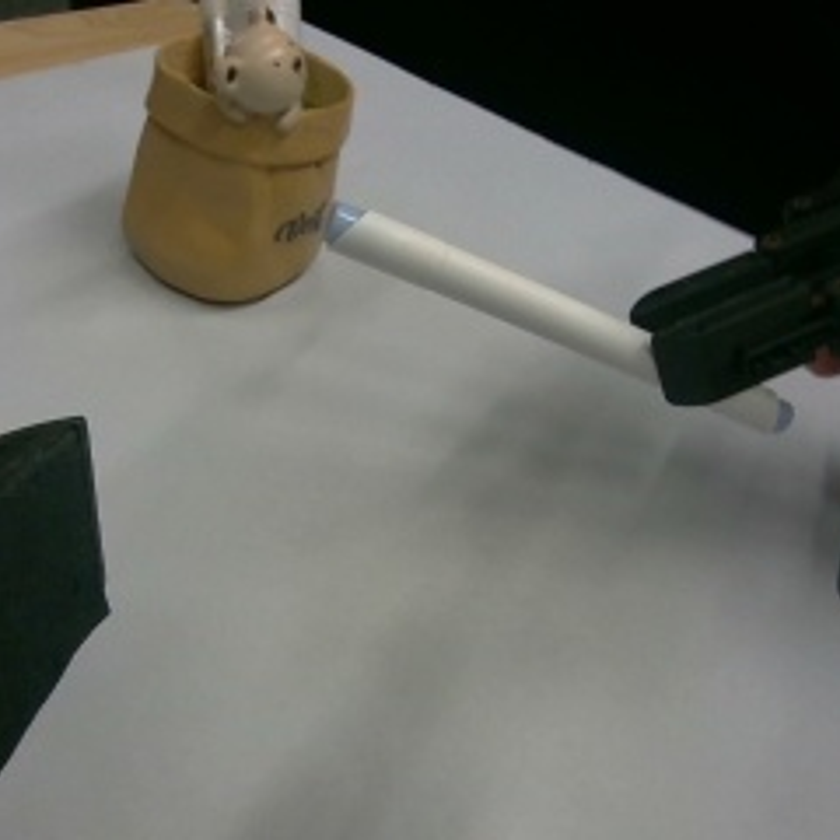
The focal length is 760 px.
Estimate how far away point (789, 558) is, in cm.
28.0
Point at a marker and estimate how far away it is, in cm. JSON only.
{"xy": [397, 250], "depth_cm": 18.4}
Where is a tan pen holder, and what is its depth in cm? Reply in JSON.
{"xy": [232, 187], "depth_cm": 26.4}
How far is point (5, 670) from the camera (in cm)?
7.0
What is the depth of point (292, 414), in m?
0.264
